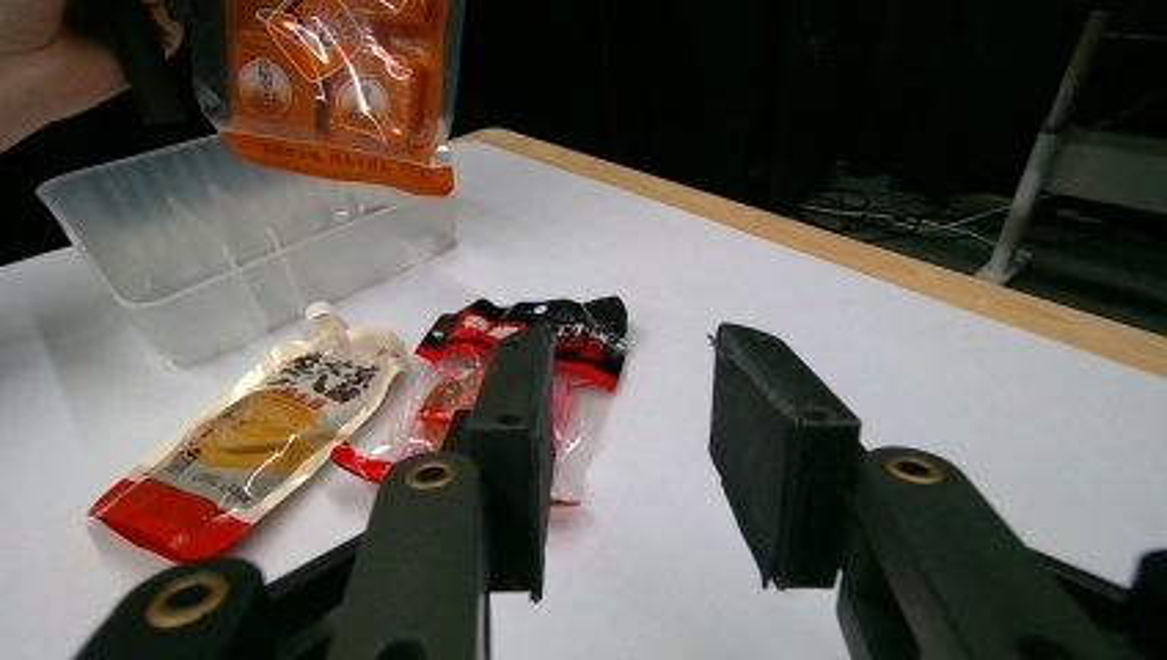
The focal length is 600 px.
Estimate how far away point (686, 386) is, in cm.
31.6
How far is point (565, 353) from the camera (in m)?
0.317
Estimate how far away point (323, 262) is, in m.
0.388
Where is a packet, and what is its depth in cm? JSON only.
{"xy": [216, 477], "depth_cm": 26.1}
